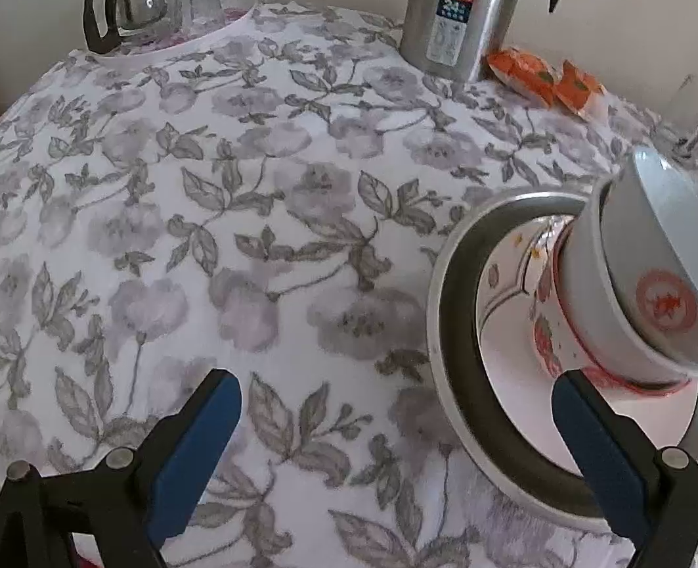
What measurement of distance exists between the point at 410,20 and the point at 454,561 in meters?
0.519

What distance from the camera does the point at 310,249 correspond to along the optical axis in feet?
0.970

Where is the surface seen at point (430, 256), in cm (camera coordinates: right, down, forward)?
(6.1, -2.0, 29.9)

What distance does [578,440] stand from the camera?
8.7 cm

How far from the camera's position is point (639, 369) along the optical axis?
13.8 centimetres

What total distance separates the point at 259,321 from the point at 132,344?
9.3 cm

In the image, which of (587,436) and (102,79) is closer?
(587,436)

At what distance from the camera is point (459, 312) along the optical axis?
0.210m

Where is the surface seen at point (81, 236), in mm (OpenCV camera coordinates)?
(-231, -36, 288)

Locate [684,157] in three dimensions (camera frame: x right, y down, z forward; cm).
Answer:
(45.6, -17.0, 39.0)

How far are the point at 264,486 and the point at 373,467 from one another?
0.217 feet

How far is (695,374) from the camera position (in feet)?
0.404

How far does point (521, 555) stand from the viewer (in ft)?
0.636

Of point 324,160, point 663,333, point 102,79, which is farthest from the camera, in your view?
point 102,79

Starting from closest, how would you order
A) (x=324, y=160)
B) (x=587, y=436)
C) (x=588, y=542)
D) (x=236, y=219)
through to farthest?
(x=587, y=436), (x=588, y=542), (x=236, y=219), (x=324, y=160)

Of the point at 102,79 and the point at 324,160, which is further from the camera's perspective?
the point at 102,79

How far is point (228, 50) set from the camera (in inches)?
17.17

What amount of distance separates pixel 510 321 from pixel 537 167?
8.20 inches

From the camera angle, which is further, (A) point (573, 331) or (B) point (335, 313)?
(B) point (335, 313)

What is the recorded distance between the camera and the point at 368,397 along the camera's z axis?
0.806 ft

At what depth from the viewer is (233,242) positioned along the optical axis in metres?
0.295

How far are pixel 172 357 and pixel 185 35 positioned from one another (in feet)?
1.423

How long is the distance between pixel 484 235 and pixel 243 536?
235 mm
